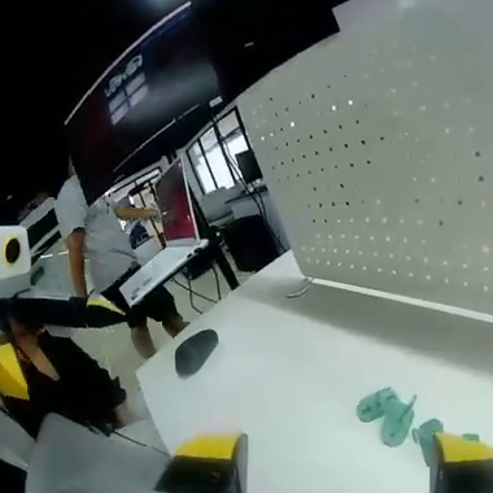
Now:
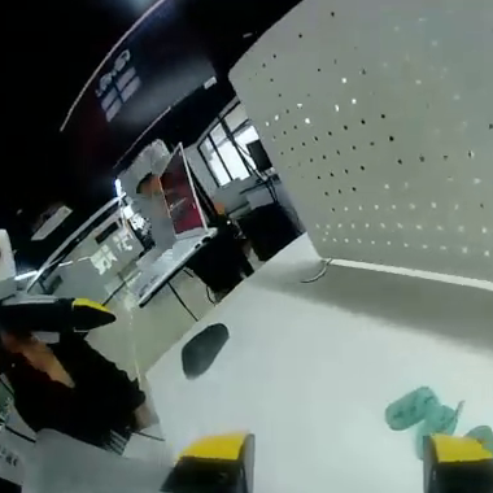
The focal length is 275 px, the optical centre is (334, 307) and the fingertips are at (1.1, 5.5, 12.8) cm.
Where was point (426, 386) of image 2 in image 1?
[388, 388]
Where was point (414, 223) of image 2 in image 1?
[388, 253]
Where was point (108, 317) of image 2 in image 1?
[118, 317]
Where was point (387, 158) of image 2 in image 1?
[372, 187]
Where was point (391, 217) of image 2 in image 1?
[368, 246]
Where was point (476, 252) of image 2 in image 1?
[439, 279]
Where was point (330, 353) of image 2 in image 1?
[310, 360]
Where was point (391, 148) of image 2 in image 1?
[377, 176]
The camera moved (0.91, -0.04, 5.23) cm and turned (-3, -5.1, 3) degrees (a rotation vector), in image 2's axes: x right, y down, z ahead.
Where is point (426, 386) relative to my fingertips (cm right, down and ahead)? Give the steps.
In image 1: (388, 388)
Lens distortion: too large to triangulate
Depth ≈ 22.1 cm
Right of the camera ≈ 7.9 cm
Down from the camera ≈ 6.8 cm
Offset = (right, down, depth) - fingertips = (7.9, 6.8, 22.1) - (1.1, 5.5, 12.8) = (6.8, 1.3, 9.3) cm
Between the fingers? no
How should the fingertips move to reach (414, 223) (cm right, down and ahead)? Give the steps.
In image 1: (388, 253)
Lens distortion: too large to triangulate
Depth ≈ 29.0 cm
Right of the camera ≈ 9.0 cm
Down from the camera ≈ -9.5 cm
Offset = (right, down, depth) - fingertips = (9.0, -9.5, 29.0) - (1.1, 5.5, 12.8) = (7.9, -15.0, 16.2) cm
Between the fingers? no
